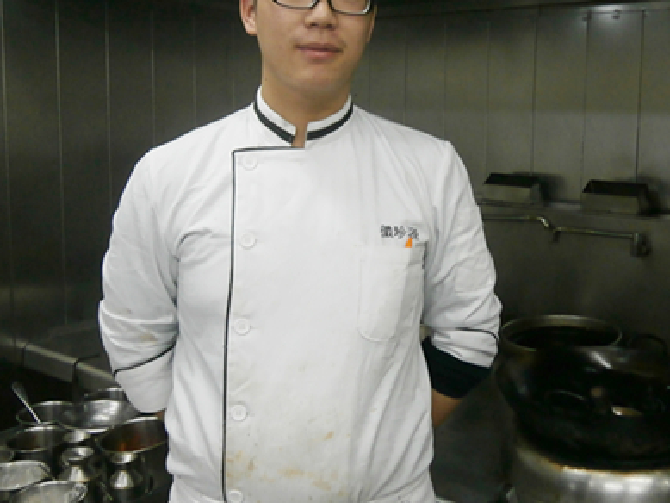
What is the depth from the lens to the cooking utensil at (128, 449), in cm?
162.7
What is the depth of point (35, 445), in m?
1.60
